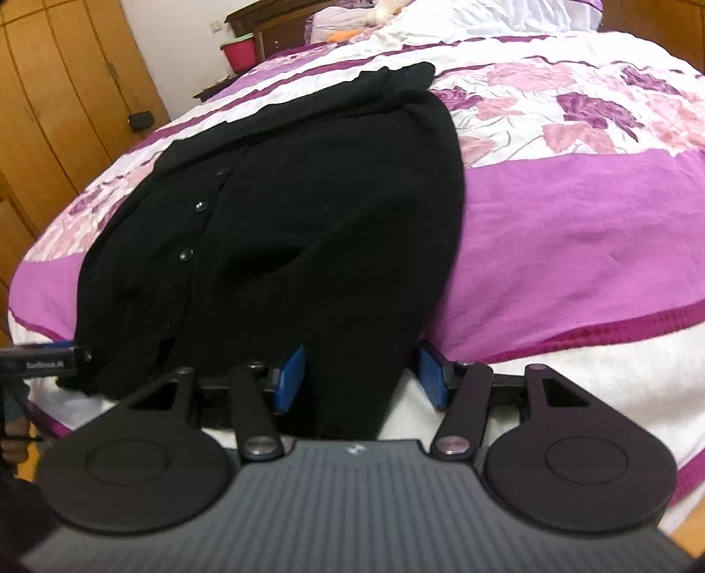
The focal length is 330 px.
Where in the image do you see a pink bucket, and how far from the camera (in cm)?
(240,53), 177.4 cm

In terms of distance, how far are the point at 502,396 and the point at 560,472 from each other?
0.137ft

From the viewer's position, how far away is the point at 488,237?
15.5cm

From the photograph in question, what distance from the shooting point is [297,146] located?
285 mm

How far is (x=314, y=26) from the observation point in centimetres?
163.5

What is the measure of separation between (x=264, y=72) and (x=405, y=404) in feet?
5.225

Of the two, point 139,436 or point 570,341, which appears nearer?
point 139,436

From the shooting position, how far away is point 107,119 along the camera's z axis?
170.6 centimetres

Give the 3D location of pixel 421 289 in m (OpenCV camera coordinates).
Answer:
(0.029, 0.008, 0.145)

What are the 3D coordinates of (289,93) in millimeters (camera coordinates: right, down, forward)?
(-122, -323, 524)

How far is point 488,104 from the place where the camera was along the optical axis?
26.2cm

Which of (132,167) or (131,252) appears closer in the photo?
(131,252)

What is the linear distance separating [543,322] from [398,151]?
0.525 feet

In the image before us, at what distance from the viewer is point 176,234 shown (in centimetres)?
25.5

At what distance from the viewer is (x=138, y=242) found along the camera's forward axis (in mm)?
272

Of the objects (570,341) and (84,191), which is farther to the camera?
(84,191)

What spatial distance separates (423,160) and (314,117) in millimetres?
166

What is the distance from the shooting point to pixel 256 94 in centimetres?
73.2
